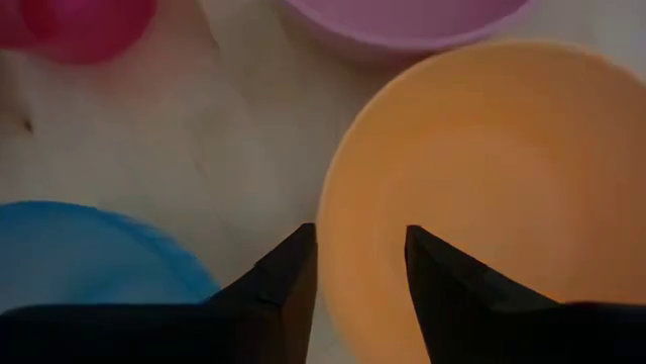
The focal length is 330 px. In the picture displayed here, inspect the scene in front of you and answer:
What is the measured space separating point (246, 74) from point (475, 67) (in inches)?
5.30

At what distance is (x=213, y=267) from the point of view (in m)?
0.202

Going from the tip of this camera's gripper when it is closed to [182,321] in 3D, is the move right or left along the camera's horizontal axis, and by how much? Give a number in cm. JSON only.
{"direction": "left", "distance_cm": 2.6}

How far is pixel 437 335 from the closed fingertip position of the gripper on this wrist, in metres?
0.040

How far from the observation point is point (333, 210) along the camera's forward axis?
0.473 ft

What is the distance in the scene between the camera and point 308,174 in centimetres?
20.3

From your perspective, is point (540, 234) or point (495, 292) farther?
point (540, 234)

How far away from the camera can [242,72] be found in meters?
0.210

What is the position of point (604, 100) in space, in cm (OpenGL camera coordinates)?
(13.1, 3.9, -15.2)

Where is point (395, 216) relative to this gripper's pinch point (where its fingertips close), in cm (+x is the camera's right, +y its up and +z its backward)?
(3.0, -0.1, -8.2)

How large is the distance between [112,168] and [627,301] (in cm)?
29.6

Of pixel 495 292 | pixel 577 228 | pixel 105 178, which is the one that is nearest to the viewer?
pixel 495 292

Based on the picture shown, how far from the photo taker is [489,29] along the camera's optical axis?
13.8 centimetres

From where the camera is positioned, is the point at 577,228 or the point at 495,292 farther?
the point at 577,228

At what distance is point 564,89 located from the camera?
15.6cm

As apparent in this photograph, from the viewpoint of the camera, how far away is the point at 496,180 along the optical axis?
0.630ft

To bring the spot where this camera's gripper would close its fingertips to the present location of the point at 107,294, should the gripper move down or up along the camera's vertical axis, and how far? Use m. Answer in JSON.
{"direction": "down", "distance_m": 0.045}

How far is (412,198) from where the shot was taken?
0.192m

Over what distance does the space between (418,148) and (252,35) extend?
0.127 metres

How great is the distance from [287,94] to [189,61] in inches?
2.70

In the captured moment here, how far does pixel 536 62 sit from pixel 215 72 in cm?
17.9

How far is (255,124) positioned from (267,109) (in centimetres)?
1.2

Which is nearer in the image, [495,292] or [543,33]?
[495,292]

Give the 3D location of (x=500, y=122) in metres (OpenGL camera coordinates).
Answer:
(0.097, 0.034, -0.181)

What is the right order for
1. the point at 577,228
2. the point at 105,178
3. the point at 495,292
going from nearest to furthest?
the point at 495,292
the point at 577,228
the point at 105,178

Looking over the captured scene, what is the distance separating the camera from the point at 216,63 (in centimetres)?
21.1

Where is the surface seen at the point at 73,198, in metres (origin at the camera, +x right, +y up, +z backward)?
(-0.162, -0.010, -0.209)
